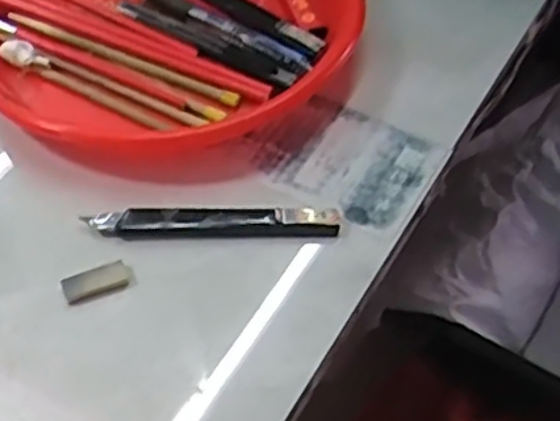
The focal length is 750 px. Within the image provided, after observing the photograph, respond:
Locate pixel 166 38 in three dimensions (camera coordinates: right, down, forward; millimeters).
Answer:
(-74, -109, 494)

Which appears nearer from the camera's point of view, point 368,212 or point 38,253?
point 38,253

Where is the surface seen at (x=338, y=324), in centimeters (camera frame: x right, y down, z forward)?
(2.9, 5.8, 38.7)

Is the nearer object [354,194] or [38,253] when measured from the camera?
[38,253]

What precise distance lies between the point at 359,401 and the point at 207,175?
0.330m

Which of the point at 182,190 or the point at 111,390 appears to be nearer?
the point at 111,390

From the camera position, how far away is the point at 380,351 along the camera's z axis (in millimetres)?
650

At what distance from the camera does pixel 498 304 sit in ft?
2.079

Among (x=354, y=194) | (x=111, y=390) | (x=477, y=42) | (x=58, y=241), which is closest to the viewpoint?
(x=111, y=390)

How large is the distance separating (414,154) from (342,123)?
4.7 cm

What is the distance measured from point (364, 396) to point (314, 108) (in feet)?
1.002

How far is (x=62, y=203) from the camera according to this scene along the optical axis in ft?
1.357

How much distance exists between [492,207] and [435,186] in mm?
223

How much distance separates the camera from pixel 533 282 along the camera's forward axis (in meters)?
0.666

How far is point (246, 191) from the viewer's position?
1.415ft

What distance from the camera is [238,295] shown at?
0.395 meters

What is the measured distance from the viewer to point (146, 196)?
421 millimetres

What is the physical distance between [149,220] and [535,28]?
1.005 feet

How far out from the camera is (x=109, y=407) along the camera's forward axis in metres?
0.352

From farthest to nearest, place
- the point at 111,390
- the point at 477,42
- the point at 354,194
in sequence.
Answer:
1. the point at 477,42
2. the point at 354,194
3. the point at 111,390

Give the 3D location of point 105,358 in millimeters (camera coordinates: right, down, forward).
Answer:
(-88, 75, 369)

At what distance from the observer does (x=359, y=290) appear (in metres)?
0.405

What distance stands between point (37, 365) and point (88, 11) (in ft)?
0.853
